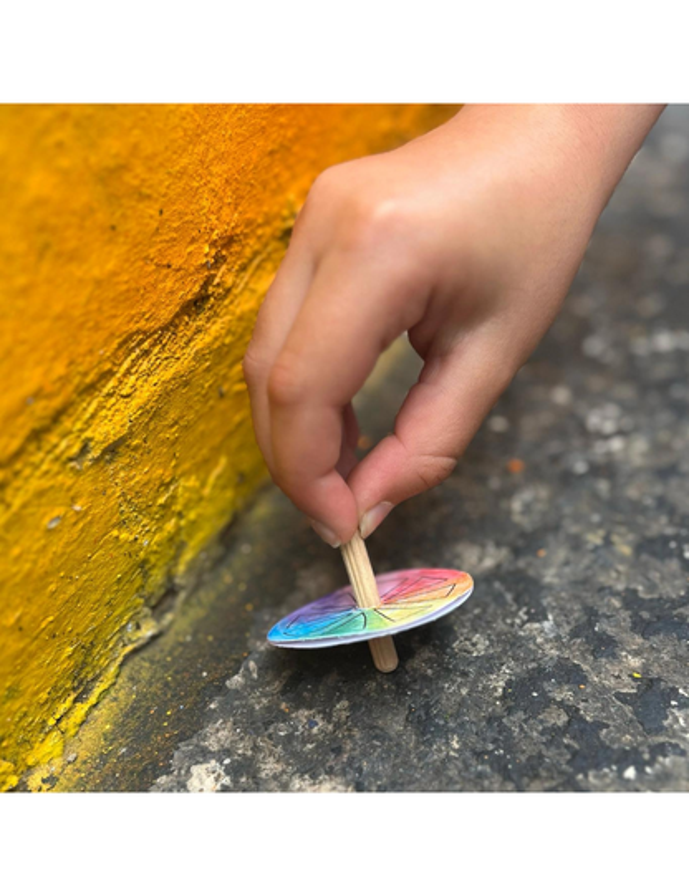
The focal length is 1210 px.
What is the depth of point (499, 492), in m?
0.425
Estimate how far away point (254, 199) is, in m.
0.386
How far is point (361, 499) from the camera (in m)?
0.343
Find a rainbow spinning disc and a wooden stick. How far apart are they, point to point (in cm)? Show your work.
Rainbow spinning disc: at (378, 620), depth ≈ 33.1 cm
Wooden stick: at (368, 598), depth ≈ 34.6 cm
Offset in the image plane ≈ 0.5 cm
Depth offset = 34.6 - 33.1 = 1.5 cm
Straight-line distance = sqrt(offset in the image plane^2 + depth offset^2) = sqrt(0.5^2 + 1.5^2) = 1.6 cm
